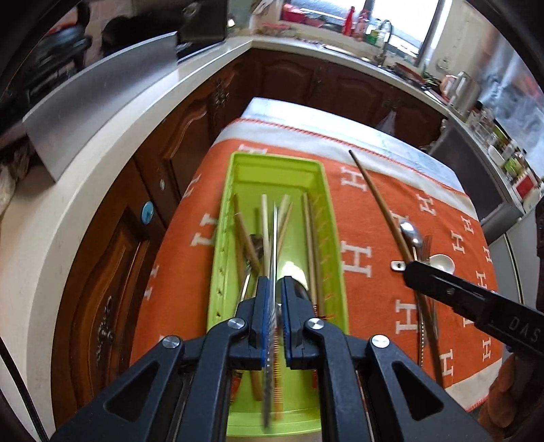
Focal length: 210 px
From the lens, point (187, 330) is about 178 mm away.
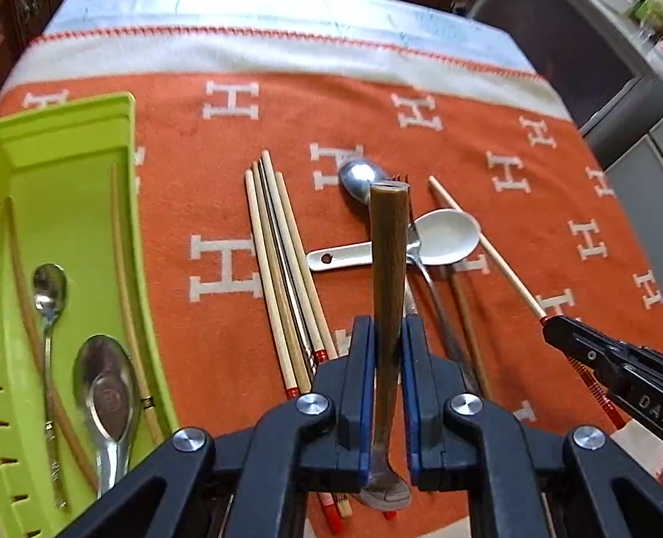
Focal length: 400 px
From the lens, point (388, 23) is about 432 mm away.
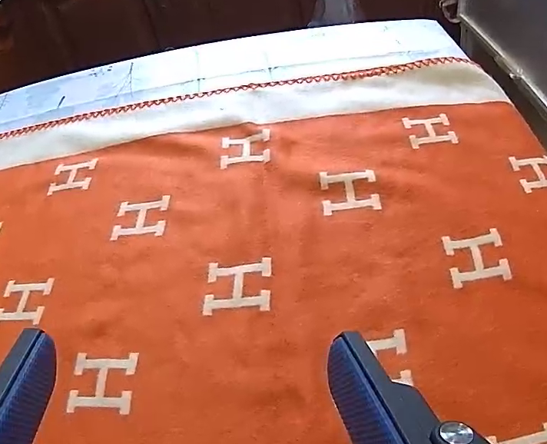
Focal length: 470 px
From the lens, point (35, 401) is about 91 mm away.
